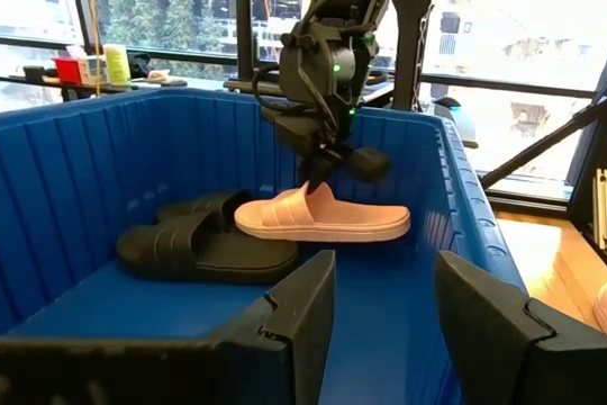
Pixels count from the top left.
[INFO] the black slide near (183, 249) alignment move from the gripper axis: 22 cm to the left and 14 cm down.
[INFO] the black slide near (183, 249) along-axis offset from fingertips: 30 cm.
